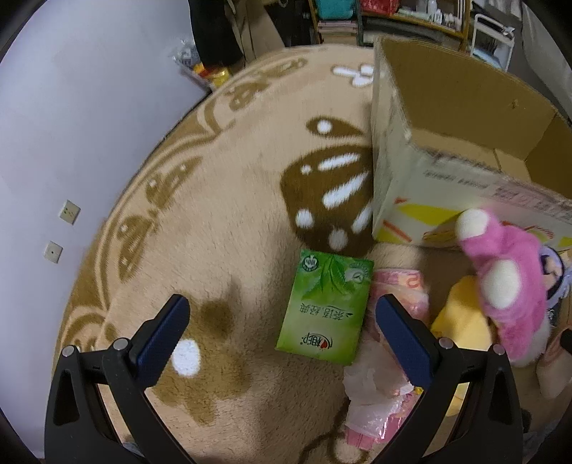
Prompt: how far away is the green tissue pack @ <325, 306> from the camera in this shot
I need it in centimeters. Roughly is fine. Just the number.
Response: 13

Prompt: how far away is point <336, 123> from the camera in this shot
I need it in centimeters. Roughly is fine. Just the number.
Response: 22

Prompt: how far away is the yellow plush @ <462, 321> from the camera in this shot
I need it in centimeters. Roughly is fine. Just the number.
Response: 10

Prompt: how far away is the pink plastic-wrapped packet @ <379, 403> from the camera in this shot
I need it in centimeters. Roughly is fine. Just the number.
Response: 10

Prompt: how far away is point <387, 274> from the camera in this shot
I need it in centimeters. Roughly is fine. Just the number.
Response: 15

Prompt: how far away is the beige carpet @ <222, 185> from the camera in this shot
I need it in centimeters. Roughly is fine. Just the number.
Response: 22

